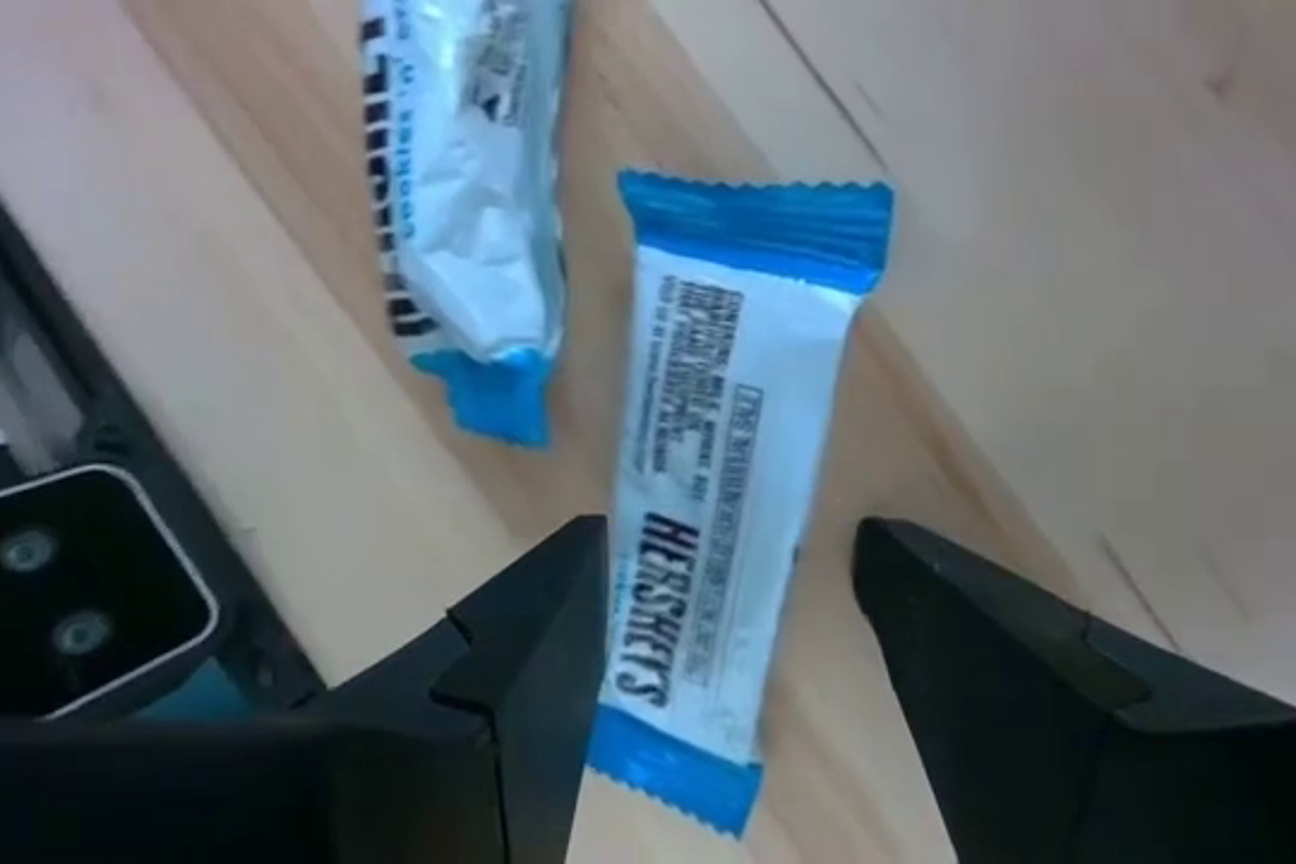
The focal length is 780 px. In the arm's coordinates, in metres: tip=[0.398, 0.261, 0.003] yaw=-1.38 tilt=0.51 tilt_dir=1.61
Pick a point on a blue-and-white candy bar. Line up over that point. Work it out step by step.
Blue-and-white candy bar: pixel (721, 490)
Spot straight below the gripper: (763, 560)
Offset right in the picture ~ -0.004 m
Offset up in the picture ~ 0.012 m
Picture right, in the arm's axes = (cos(yaw), sin(yaw)) = (cos(-1.38), sin(-1.38)) = (0.190, -0.982)
Picture up, in the arm's axes = (-sin(yaw), cos(yaw)) = (0.982, 0.190)
Move = offset right * picture right + offset up * picture up = -0.004 * (0.190, -0.982) + 0.012 * (0.982, 0.190) = (0.011, 0.006) m
Target = tip + move = (0.398, 0.261) + (0.011, 0.006) = (0.409, 0.267) m
Length of the move = sqrt(0.011**2 + 0.006**2) = 0.013 m
Lined up before moving (within 0.02 m)? 0.013 < 0.02, so yes
